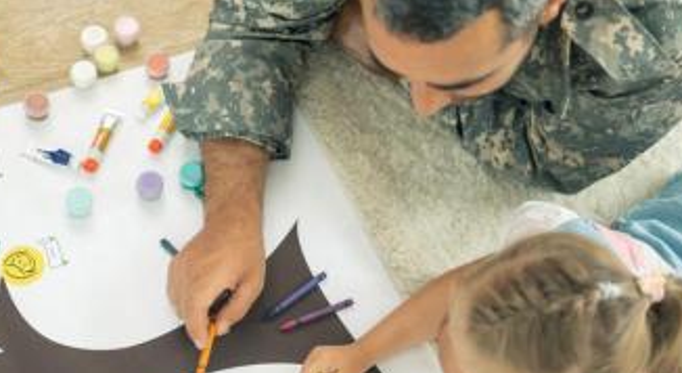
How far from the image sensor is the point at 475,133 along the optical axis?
1.41 m

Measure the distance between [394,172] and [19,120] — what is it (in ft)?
1.67

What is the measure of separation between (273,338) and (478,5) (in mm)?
549

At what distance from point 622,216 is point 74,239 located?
2.34ft

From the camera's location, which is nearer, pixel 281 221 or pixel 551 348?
pixel 551 348

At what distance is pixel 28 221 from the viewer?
132cm

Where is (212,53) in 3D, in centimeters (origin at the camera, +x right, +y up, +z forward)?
(-17, 17, 136)

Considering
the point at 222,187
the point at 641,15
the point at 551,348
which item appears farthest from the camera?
the point at 222,187

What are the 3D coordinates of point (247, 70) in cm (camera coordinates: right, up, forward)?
(-12, 15, 135)

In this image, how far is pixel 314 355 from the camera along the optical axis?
4.07ft

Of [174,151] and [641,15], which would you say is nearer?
[641,15]

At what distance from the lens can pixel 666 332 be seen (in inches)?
40.5

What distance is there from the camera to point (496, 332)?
3.17 feet

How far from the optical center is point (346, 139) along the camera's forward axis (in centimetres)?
145

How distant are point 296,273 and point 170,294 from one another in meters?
0.16

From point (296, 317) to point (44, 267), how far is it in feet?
1.05

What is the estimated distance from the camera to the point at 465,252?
55.6 inches

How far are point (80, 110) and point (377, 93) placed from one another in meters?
0.41

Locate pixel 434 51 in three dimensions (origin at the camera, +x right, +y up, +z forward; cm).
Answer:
(8, 12, 95)

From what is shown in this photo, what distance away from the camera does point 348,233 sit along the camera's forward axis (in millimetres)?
1372

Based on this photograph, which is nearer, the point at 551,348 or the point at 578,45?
the point at 551,348

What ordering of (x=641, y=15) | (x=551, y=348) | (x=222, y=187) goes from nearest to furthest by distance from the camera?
(x=551, y=348), (x=641, y=15), (x=222, y=187)

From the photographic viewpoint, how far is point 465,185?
1.46 meters
